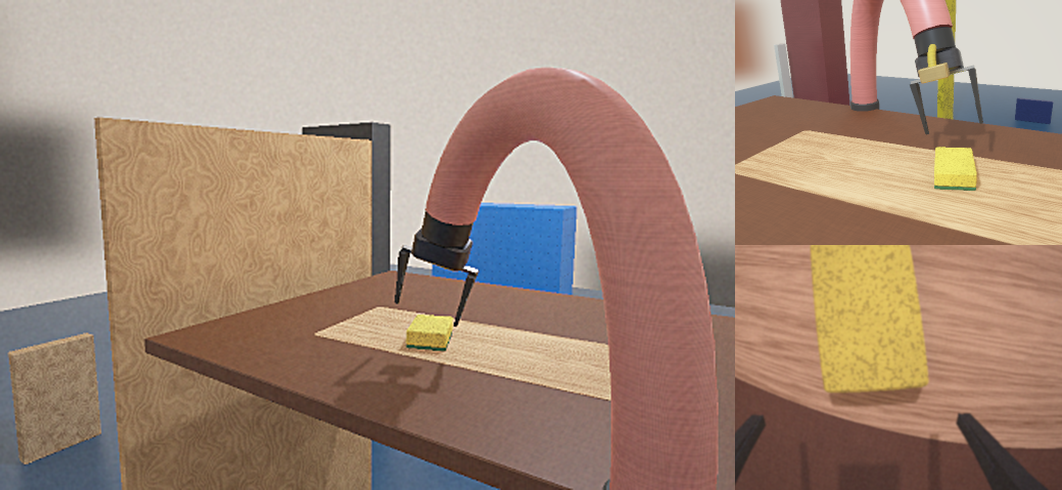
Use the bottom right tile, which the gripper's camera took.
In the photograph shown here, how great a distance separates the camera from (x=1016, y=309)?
0.153 metres

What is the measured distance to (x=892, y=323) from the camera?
0.438 ft

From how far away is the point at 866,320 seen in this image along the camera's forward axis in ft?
0.442

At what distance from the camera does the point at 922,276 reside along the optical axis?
0.512 ft

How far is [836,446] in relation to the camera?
0.616 feet

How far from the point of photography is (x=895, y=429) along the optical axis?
0.178m

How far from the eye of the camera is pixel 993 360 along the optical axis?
0.529 feet

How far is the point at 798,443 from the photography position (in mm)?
193

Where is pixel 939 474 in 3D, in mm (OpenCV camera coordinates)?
(37, 93, 182)

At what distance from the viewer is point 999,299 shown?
0.153 meters

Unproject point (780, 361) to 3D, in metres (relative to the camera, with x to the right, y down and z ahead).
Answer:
(-0.102, -0.002, 0.180)
